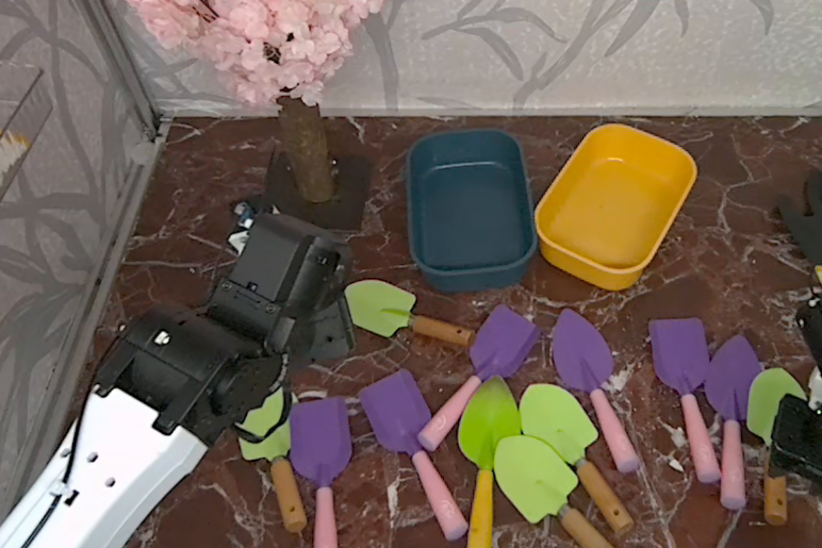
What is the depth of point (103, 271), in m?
1.105
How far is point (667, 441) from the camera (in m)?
0.904
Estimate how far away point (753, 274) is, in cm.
105.4
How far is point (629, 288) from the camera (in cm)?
103.2
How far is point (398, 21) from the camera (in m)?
1.147
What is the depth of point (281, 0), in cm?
80.8
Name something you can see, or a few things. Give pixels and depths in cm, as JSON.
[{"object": "purple square shovel", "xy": [678, 348], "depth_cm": 95.6}, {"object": "purple pointed shovel pink handle", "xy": [584, 356], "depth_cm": 96.3}, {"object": "purple square shovel pink handle", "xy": [503, 348], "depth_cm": 97.1}, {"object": "dark teal storage box", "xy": [473, 210], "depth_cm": 109.8}, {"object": "purple square shovel", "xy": [398, 417], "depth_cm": 91.0}, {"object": "green shovel wooden handle", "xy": [548, 412], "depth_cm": 91.2}]
